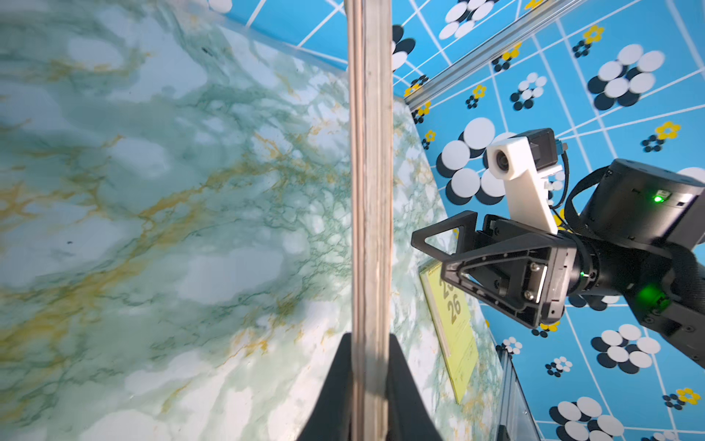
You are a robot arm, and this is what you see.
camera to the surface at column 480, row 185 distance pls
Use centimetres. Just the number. 69.5
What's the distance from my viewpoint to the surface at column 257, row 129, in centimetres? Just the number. 27.3
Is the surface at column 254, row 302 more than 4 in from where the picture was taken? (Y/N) Y.
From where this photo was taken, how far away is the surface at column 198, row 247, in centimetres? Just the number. 19.4
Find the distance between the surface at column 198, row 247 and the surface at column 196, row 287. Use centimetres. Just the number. 2.8
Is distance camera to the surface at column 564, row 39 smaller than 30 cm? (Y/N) N.
